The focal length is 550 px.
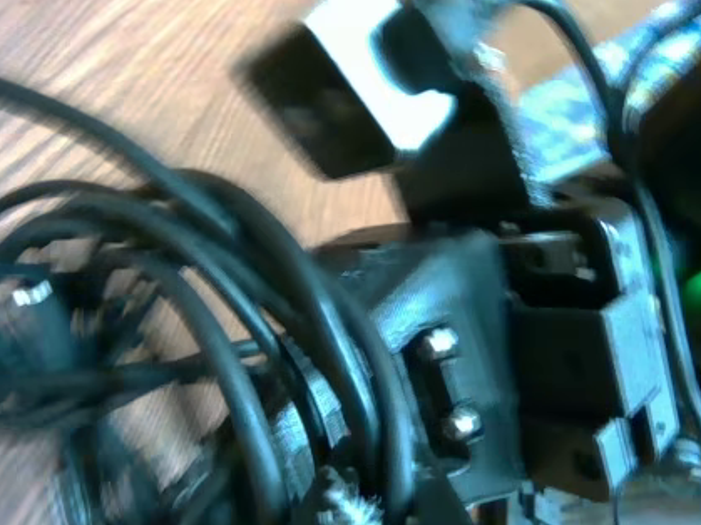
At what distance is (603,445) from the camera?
0.115 m

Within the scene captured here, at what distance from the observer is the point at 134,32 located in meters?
0.330

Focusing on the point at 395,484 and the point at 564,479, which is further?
the point at 564,479

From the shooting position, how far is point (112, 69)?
1.020 ft

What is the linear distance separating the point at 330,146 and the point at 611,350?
0.084 metres

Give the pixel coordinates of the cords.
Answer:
(191, 308)

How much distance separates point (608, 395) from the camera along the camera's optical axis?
0.382ft

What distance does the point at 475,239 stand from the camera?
0.127 meters

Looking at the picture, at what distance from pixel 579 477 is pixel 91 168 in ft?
0.851

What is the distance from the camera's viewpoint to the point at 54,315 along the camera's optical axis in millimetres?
185

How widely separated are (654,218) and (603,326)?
0.053m

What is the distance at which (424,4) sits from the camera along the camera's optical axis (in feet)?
0.382

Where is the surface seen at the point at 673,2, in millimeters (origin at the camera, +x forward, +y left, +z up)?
(650, -403, 325)

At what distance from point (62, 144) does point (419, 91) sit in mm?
216

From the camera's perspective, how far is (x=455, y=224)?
15.1 centimetres

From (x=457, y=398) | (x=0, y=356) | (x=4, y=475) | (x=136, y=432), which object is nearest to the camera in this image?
(x=457, y=398)

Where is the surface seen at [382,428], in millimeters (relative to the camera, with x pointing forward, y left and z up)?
(83, -5, -26)

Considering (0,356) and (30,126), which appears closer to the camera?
(0,356)
